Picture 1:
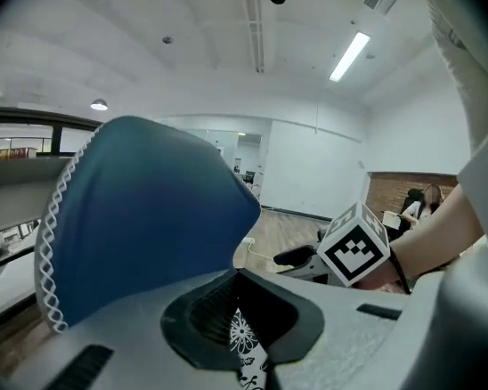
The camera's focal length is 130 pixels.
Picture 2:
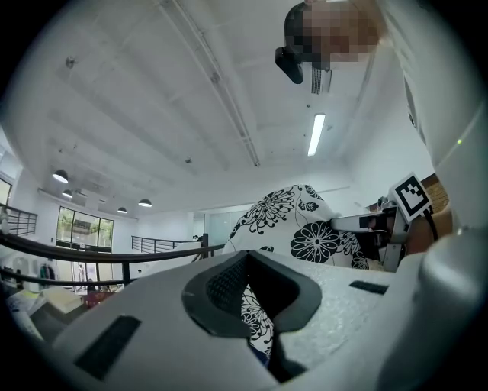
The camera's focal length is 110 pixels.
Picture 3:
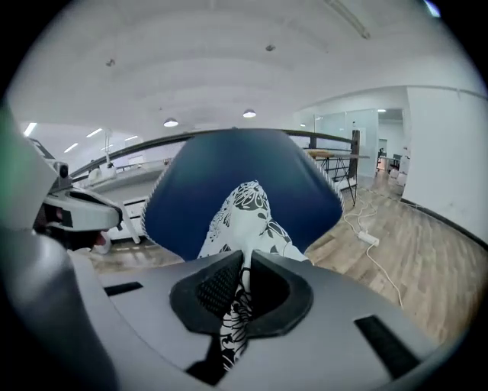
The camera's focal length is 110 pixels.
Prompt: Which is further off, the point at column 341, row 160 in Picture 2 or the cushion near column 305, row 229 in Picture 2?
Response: the point at column 341, row 160 in Picture 2

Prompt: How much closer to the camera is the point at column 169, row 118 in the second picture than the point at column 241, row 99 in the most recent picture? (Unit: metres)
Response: 2.35 m

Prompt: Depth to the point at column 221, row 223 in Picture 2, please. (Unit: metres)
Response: 5.86 m

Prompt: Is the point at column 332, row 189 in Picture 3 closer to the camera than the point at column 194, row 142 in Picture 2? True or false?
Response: true

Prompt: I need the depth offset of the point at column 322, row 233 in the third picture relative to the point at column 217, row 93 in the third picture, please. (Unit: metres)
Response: -3.56 m

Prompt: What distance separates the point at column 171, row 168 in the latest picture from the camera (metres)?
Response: 0.24 m

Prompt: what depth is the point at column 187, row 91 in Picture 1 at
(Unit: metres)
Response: 3.09 m

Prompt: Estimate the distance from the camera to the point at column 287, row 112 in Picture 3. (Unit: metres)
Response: 3.81 m

